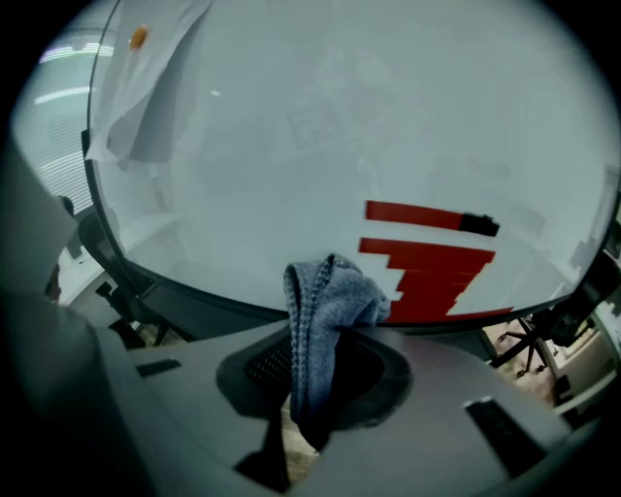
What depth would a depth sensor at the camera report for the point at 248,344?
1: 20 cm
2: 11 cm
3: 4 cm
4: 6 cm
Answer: 4
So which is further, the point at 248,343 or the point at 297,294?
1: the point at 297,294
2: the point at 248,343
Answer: 1
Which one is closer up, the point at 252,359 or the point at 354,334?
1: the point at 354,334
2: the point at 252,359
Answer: 2
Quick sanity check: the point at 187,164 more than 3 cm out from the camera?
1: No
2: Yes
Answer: 2
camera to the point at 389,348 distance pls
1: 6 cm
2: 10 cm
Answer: 1
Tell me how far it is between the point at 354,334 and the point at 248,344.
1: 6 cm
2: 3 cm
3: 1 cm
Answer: 1
